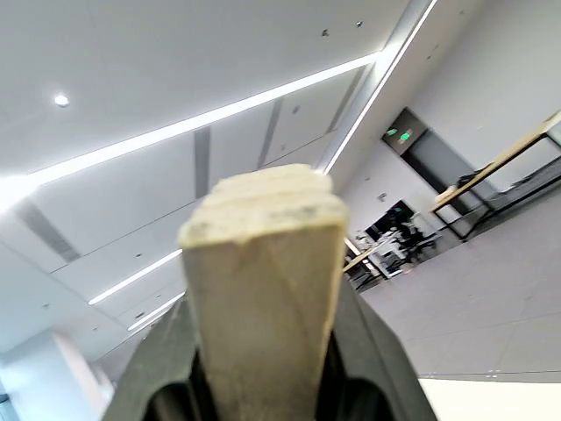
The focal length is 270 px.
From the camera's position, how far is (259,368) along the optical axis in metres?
0.061

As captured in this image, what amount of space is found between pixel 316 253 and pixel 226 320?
0.080ft

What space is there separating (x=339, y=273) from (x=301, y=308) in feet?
0.037

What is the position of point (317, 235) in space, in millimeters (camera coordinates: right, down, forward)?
(8, 1, 52)

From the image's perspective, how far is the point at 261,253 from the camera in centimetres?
5.3

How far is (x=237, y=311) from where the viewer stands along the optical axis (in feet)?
0.189

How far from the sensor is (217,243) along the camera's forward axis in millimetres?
51

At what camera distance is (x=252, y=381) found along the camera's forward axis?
0.202 feet

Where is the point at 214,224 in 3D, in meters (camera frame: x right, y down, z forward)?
(-0.013, -0.002, 0.054)

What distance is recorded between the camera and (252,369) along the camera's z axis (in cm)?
6.1

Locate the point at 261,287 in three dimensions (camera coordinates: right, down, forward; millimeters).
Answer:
(-3, 12, 56)

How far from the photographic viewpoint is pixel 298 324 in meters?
0.059

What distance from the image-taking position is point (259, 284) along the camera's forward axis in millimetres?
56

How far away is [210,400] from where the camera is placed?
0.062m
